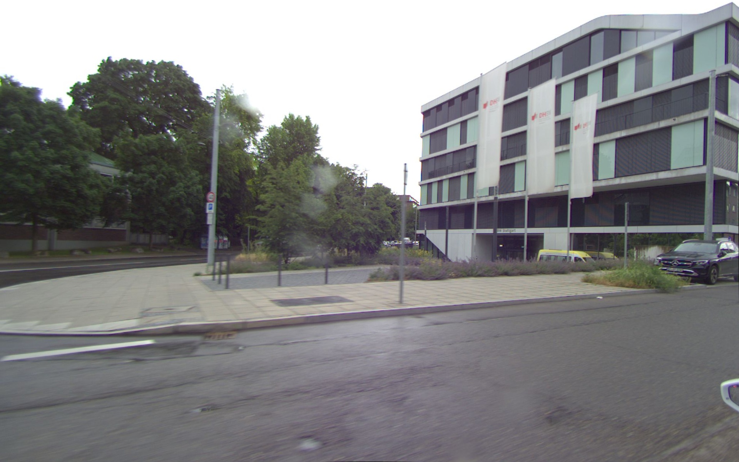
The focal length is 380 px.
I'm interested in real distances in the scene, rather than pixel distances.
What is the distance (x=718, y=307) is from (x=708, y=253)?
7178mm

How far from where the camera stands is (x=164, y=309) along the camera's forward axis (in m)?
7.98

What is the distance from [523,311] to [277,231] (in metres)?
15.1

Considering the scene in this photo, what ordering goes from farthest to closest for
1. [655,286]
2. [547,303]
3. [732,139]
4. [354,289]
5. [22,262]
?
1. [732,139]
2. [22,262]
3. [655,286]
4. [354,289]
5. [547,303]

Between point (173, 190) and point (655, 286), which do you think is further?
point (173, 190)

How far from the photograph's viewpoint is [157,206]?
106 feet

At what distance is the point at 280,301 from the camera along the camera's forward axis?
889 cm

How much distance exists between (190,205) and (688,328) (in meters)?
38.7

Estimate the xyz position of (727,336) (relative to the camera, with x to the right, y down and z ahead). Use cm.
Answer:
(620, 173, 662)

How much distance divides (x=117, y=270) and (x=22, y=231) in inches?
748

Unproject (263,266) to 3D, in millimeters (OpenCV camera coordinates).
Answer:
(-5159, 1488, 17862)

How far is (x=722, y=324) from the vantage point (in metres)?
7.56

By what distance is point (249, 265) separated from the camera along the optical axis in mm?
17125

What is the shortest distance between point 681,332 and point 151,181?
112ft

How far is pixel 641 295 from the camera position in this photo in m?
11.5

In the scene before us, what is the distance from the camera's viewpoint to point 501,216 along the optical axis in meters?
43.7

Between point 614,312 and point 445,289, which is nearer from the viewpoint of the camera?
point 614,312

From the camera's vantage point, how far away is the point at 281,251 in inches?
783

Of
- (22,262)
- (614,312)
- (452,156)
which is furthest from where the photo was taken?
(452,156)

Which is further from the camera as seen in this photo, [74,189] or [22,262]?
[74,189]

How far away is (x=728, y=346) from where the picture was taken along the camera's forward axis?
5915 mm

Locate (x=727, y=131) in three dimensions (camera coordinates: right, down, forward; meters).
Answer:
(25.50, -7.08, 27.23)

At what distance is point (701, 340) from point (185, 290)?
11.9 m
